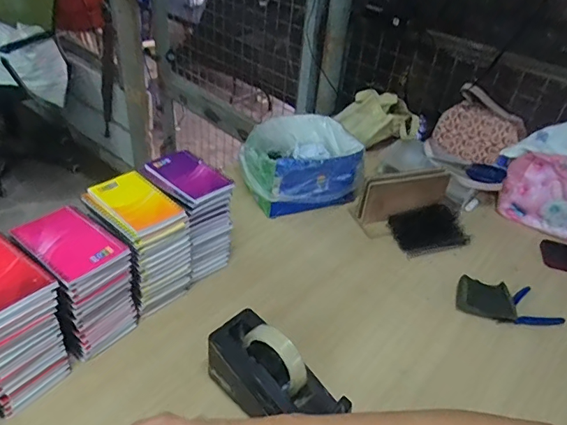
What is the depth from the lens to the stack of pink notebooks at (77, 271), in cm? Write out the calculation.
Opposite edges: (53, 211), (119, 339)
True size across the line of sight ≈ 20.1 cm
Apparent size = √((119 − 53)² + (339 − 211)²) = 144 px
Focal length ≈ 450 px
Depth = focal length × true size ÷ apparent size = 450 × 20.1 ÷ 144 = 62.8 cm
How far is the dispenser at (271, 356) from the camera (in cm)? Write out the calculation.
Opposite edges: (240, 310), (342, 413)
True size across the line of sight ≈ 18.6 cm
Apparent size = √((342 − 240)² + (413 − 310)²) = 145 px
Depth = focal length × true size ÷ apparent size = 450 × 18.6 ÷ 145 = 57.7 cm
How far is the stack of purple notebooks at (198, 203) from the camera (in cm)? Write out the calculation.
Opposite edges: (170, 153), (223, 267)
True size across the line of sight ≈ 21.4 cm
Apparent size = √((223 − 170)² + (267 − 153)²) = 126 px
Depth = focal length × true size ÷ apparent size = 450 × 21.4 ÷ 126 = 76.4 cm
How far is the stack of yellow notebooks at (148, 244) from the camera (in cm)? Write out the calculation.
Opposite edges: (117, 176), (177, 297)
True size across the line of sight ≈ 21.2 cm
Apparent size = √((177 − 117)² + (297 − 176)²) = 135 px
Depth = focal length × true size ÷ apparent size = 450 × 21.2 ÷ 135 = 70.7 cm
